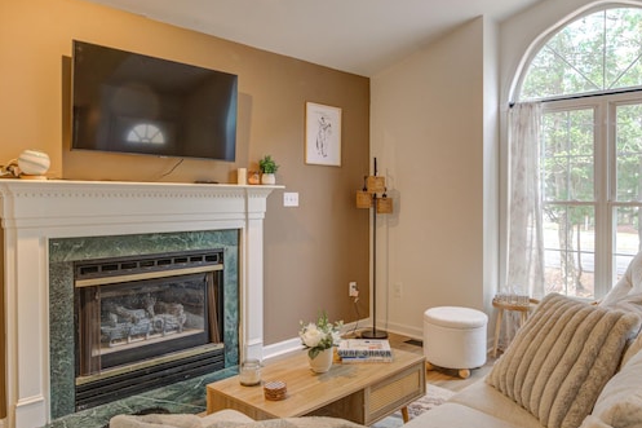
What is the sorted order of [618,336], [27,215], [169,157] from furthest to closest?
[169,157] → [27,215] → [618,336]

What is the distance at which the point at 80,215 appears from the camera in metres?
2.96

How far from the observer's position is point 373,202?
15.2ft

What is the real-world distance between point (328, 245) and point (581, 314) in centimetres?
276

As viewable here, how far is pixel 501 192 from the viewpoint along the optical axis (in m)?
4.18

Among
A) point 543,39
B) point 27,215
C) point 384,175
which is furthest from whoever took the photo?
point 384,175

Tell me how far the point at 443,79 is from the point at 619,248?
193 cm

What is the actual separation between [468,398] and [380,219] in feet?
9.26

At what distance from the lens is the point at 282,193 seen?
4.08 m

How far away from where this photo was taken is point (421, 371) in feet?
8.92

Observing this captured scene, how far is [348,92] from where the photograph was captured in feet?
15.0

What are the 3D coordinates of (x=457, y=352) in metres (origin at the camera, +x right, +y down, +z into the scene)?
(0.95, 0.96, 3.45)

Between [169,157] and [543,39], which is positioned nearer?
[169,157]

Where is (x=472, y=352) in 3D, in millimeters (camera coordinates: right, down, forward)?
(1058, 964, 3459)

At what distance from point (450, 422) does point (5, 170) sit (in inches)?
100

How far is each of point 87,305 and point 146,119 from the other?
3.87 ft

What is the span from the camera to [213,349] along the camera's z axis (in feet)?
11.9

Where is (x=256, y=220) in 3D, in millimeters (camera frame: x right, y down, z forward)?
(-480, 47, 3788)

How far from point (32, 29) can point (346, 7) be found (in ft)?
6.40

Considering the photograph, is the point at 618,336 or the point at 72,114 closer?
the point at 618,336

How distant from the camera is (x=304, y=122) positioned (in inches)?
165

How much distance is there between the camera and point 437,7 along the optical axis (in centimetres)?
367

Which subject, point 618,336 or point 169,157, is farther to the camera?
point 169,157
